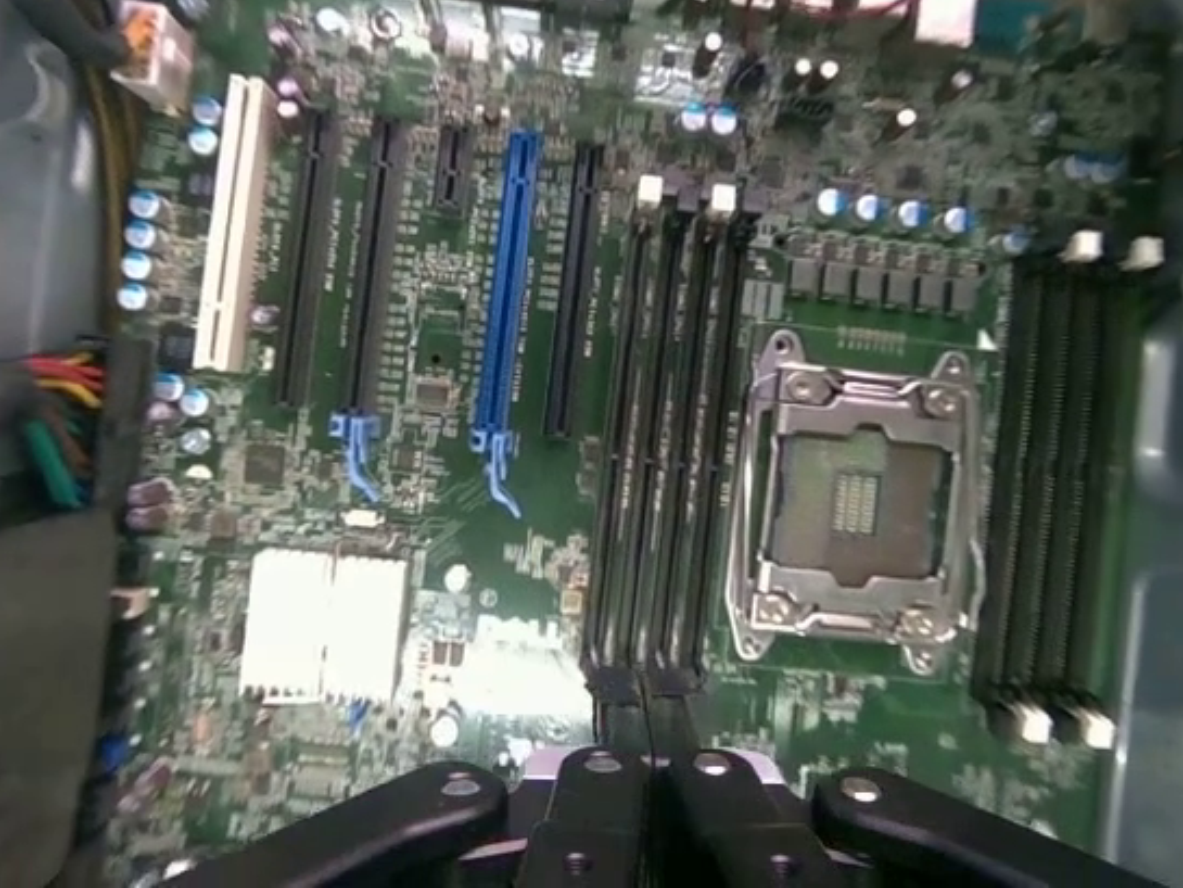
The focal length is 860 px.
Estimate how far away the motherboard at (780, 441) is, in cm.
26.9
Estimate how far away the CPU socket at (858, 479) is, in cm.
26.6
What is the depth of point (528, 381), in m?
0.263
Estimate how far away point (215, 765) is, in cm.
25.5
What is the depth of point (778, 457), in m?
0.265
